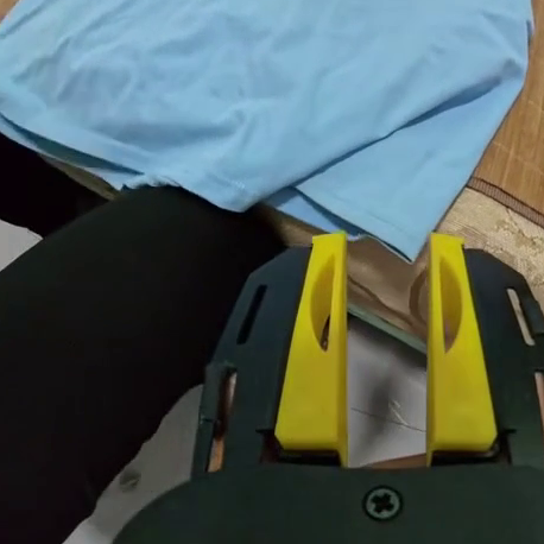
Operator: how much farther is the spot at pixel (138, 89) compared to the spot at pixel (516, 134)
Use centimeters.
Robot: Approx. 4.3 cm
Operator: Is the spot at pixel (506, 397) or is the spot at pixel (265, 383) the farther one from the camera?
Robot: The spot at pixel (265, 383)
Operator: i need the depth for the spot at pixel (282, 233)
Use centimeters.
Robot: Approx. 25.0 cm
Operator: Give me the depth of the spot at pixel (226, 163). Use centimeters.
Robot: Approx. 21.0 cm
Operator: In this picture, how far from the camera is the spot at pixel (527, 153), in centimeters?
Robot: Approx. 18.4 cm
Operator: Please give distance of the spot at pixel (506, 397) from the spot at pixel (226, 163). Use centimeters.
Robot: Approx. 19.9 cm
